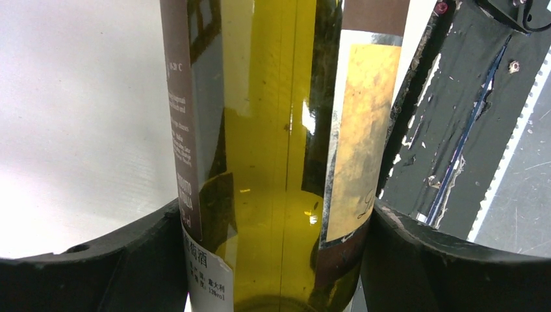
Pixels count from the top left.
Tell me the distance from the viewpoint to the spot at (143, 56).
17.4 cm

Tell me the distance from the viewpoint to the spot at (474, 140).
25.7 cm

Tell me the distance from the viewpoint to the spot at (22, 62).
15.8 cm

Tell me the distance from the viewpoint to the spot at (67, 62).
16.3 cm

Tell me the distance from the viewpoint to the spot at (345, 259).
9.2 cm

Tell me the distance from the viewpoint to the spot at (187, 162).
8.3 cm

